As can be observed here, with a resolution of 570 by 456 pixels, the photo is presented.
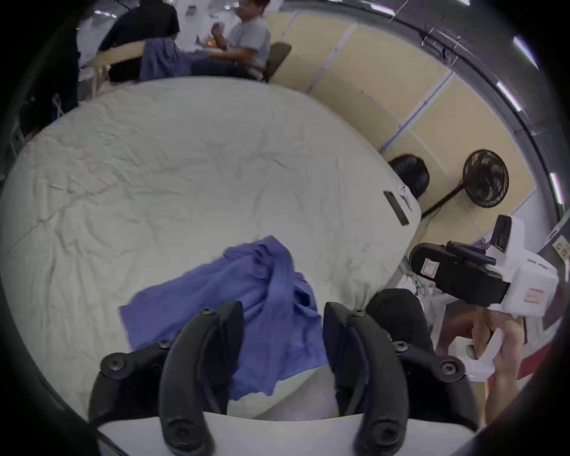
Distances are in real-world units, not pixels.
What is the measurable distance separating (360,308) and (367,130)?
1.376 metres

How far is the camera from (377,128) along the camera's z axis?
106.3 centimetres

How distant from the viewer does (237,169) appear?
1.128 ft

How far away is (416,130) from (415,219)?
764mm

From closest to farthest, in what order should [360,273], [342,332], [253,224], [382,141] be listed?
[342,332] → [253,224] → [360,273] → [382,141]

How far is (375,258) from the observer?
0.388 meters

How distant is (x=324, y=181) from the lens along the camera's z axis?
450mm

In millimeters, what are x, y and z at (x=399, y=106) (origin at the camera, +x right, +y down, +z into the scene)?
(861, -928, 855)

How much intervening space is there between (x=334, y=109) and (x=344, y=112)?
11.9cm

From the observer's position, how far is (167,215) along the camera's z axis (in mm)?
236

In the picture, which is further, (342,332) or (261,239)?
(261,239)

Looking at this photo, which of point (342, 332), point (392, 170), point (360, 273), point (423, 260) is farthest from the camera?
point (392, 170)

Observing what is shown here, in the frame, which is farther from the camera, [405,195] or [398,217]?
[405,195]

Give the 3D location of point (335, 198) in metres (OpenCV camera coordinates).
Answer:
(0.132, -0.081, 0.431)

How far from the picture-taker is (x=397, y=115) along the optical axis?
0.898m

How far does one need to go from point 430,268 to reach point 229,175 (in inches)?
14.55

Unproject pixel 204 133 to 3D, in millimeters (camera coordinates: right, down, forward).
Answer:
(-208, -248, 360)

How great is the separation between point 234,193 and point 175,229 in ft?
0.425

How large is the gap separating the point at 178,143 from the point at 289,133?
1.161 ft

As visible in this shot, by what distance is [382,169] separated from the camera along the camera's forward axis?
752 millimetres

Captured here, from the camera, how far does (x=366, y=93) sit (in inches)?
39.17

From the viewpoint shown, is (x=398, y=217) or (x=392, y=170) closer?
(x=398, y=217)

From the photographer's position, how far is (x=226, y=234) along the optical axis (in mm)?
268
